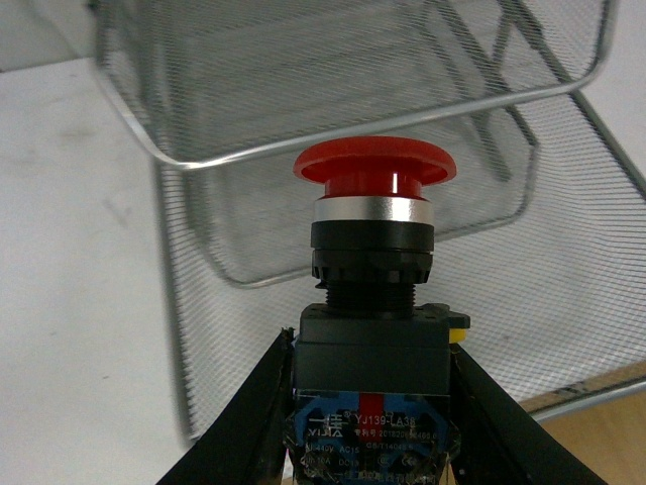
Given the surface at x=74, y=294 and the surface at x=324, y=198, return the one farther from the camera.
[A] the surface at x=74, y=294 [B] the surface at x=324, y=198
A
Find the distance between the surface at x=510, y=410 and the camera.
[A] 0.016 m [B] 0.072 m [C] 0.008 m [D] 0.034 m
B
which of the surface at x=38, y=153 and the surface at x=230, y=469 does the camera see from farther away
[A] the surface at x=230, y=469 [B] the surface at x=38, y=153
B
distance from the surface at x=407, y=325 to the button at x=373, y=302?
0.008 m
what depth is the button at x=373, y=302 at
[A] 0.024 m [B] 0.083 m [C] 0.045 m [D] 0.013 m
B
